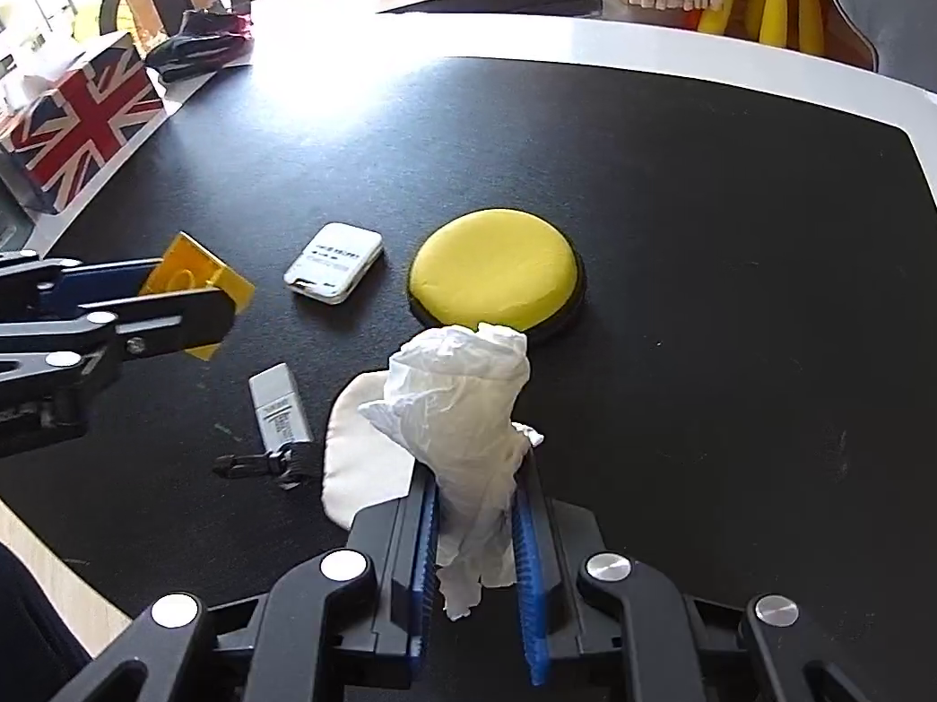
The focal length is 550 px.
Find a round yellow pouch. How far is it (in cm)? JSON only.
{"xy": [493, 277], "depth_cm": 23.2}
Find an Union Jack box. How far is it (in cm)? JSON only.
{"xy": [85, 123], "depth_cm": 38.8}
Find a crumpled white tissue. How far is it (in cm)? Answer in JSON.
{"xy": [466, 414], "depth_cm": 10.1}
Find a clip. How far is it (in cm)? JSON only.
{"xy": [292, 464], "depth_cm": 20.6}
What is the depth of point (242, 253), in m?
0.309
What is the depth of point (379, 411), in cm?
11.2
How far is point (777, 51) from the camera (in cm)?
37.9
